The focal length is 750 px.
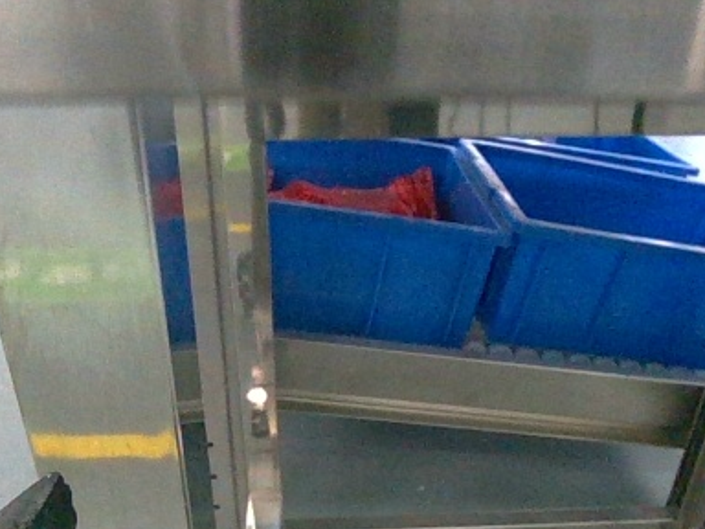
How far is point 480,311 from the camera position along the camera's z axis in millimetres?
974

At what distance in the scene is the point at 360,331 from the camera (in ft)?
3.032

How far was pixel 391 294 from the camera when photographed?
0.901 m

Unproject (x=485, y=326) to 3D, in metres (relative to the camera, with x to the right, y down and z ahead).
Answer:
(0.171, 0.081, 0.966)

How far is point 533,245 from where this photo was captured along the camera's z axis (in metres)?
0.888

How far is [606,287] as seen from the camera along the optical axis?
0.929m

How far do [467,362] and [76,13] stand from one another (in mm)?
780

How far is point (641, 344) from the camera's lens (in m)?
0.981

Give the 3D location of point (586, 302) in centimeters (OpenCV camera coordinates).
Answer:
(29.3, 4.8, 93.9)

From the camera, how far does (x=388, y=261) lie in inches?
34.59

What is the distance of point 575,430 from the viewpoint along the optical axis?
95.2cm

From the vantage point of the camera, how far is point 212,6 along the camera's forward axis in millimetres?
159

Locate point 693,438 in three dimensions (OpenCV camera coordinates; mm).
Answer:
(437, 224, 941)
